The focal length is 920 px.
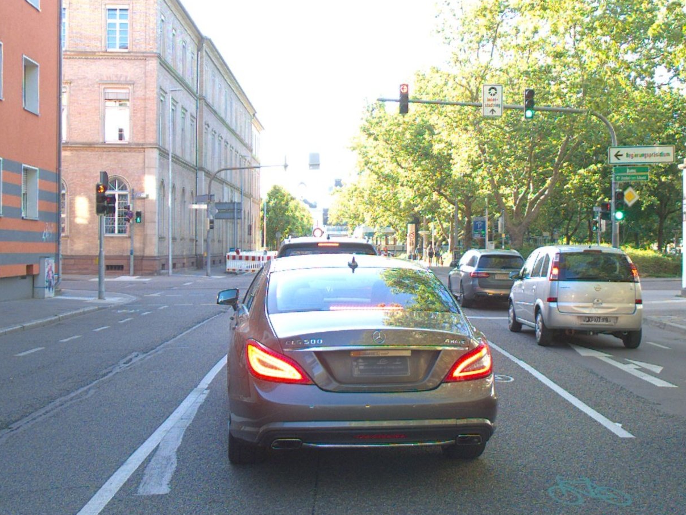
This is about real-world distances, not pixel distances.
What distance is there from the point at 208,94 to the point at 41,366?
161ft

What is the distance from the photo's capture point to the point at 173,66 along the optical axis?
48.5 meters

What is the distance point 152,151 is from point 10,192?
21063 millimetres

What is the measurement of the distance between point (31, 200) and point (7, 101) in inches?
133

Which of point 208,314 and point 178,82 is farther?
point 178,82

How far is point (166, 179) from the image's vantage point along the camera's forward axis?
46.9 m

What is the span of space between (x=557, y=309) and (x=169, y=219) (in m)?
35.8

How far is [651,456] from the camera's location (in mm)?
6869

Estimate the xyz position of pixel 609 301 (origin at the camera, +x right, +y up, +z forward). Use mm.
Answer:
(4187, -654, 14360)

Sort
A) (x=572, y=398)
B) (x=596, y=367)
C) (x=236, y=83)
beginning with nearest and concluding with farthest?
(x=572, y=398) < (x=596, y=367) < (x=236, y=83)

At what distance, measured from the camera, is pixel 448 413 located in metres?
5.61

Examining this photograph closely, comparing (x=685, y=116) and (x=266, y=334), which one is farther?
(x=685, y=116)

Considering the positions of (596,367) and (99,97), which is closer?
(596,367)

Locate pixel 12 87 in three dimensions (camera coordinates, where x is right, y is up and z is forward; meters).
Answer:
(-8.39, 4.10, 23.41)

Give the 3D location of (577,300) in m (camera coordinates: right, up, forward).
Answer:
(3.68, -0.64, 14.38)

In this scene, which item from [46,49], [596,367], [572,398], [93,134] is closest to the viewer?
[572,398]

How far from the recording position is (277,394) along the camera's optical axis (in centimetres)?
573

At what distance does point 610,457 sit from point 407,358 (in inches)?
83.5

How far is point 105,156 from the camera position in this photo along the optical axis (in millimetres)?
44276

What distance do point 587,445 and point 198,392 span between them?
14.2ft

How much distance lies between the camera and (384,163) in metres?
71.8

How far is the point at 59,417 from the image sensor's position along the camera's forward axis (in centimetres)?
856

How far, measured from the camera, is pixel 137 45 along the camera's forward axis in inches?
1739
